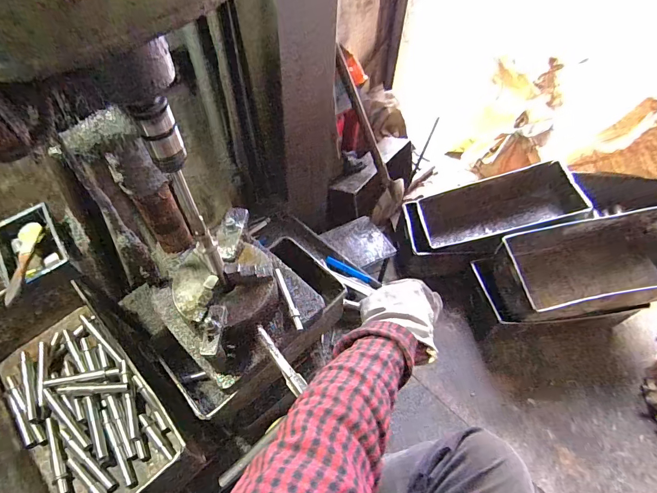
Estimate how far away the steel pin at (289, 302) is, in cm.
72.3
